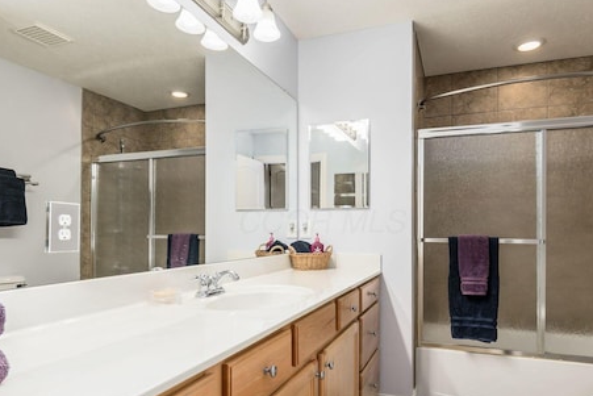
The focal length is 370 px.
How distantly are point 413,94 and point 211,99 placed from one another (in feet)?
4.20

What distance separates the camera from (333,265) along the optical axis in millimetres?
2355

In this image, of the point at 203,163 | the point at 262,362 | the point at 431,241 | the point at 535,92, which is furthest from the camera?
the point at 535,92

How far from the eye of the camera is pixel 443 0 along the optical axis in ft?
6.84

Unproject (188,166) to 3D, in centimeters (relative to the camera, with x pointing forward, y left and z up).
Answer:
(155, 43, 12)

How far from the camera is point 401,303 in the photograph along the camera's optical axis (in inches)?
86.3

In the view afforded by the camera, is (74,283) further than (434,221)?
No

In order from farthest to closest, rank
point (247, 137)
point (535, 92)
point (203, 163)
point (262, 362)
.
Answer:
1. point (535, 92)
2. point (247, 137)
3. point (203, 163)
4. point (262, 362)

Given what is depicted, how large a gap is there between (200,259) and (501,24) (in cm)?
226

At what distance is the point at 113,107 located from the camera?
1.22 metres

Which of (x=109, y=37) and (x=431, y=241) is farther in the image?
(x=431, y=241)

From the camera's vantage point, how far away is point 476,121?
303 centimetres

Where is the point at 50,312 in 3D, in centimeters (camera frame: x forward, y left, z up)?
(101, 64, -30)

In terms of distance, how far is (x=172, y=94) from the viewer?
1.47 metres

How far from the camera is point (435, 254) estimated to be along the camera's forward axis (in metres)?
2.55

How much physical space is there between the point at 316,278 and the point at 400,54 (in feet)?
4.74

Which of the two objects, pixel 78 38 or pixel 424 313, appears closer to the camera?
pixel 78 38

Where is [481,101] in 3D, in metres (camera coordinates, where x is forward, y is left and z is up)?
(3.01, -1.53, 0.78)

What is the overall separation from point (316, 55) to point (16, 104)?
189 centimetres

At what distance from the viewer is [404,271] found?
2.20 metres

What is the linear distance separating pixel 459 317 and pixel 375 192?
96 cm

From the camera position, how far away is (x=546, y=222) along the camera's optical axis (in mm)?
2294

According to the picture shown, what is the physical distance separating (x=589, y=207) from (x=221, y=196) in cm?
227
